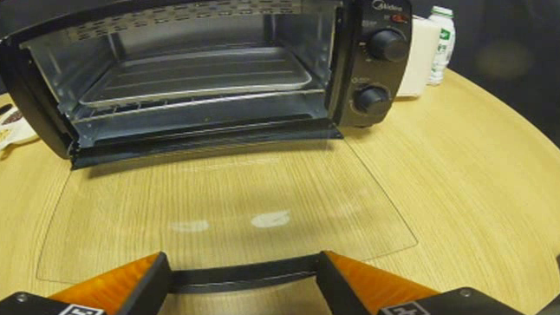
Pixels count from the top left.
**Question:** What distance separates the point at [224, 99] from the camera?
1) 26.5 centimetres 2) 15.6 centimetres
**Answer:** 1)

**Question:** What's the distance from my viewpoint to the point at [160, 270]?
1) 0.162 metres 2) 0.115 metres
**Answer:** 2)

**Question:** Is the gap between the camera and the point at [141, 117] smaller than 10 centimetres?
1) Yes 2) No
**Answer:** 2)

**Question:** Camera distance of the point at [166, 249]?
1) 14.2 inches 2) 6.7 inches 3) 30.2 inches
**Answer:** 2)

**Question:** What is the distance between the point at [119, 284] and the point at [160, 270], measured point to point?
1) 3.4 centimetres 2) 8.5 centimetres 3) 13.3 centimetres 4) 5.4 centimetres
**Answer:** 1)

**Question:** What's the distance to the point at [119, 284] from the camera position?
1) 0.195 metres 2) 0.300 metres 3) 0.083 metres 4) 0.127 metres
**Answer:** 3)

